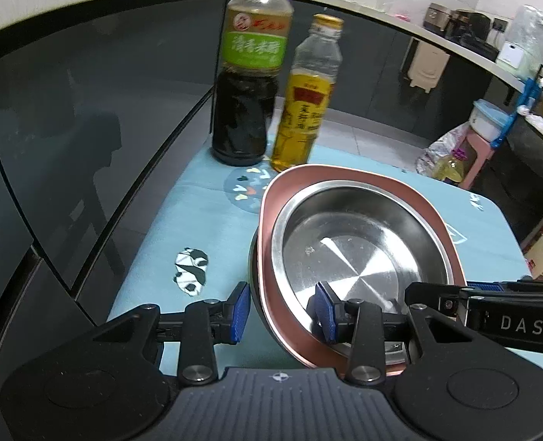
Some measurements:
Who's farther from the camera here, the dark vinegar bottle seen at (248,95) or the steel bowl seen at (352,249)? dark vinegar bottle
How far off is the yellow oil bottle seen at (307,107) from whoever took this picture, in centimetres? 33
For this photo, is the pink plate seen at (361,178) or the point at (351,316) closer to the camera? point at (351,316)
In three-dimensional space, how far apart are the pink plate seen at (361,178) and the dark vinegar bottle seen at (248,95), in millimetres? 197
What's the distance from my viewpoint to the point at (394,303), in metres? 0.18
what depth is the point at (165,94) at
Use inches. 20
